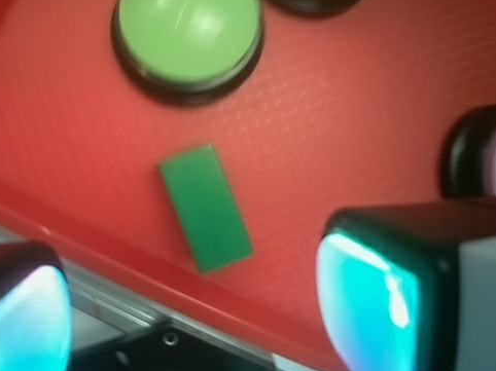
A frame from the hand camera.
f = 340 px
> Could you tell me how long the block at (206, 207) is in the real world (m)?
about 0.058m
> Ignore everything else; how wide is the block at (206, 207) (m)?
about 0.028m
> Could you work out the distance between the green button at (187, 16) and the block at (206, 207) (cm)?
about 9.3cm
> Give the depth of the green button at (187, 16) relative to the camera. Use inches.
about 6.5in
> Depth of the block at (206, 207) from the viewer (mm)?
about 164mm
